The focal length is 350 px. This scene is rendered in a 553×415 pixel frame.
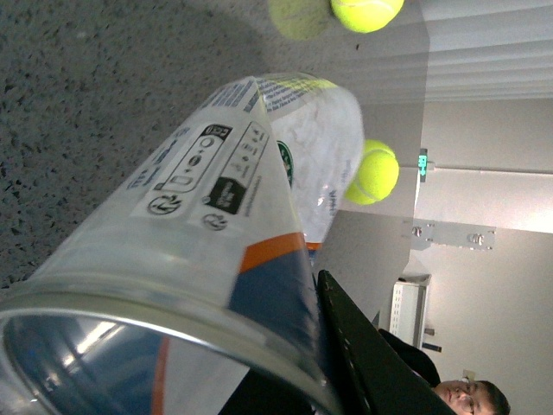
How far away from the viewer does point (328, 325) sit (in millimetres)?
77

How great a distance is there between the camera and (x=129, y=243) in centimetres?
7.2

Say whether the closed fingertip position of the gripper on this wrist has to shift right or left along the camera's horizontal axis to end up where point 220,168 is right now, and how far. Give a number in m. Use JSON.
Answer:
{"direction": "left", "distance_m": 0.023}

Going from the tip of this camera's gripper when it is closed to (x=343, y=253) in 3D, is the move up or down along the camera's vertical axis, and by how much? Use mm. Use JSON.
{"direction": "down", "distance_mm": 32}

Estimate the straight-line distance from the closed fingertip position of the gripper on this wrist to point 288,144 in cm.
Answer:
6.7

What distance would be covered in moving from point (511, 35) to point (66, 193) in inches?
40.85

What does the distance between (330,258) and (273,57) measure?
237 millimetres

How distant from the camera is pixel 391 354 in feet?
0.223

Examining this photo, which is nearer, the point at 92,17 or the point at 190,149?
the point at 190,149

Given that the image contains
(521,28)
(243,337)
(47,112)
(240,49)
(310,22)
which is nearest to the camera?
(243,337)

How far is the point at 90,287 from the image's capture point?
64 mm

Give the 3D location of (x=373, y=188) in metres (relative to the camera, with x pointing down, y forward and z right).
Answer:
(-0.023, 0.339, 0.096)

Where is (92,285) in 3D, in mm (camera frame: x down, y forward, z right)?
(14, 65, -35)

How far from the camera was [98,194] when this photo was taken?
0.437ft

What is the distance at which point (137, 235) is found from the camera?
0.073 m

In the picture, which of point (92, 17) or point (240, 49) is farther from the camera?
point (240, 49)

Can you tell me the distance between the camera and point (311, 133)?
16.1 cm

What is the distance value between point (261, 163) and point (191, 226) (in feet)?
0.106

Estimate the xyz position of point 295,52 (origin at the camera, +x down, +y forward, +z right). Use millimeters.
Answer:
(-125, 268, 15)

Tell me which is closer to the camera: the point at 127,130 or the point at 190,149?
the point at 190,149

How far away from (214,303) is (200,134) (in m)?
0.059

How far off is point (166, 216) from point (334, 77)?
315mm

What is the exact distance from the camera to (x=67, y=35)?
0.384ft

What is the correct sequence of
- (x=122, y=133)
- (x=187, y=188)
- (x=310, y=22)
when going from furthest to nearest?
(x=310, y=22) → (x=122, y=133) → (x=187, y=188)

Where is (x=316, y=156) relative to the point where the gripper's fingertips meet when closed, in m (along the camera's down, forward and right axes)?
(-0.048, 0.063, 0.010)

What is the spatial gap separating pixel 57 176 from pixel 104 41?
0.176 ft

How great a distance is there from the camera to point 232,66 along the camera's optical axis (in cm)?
20.0
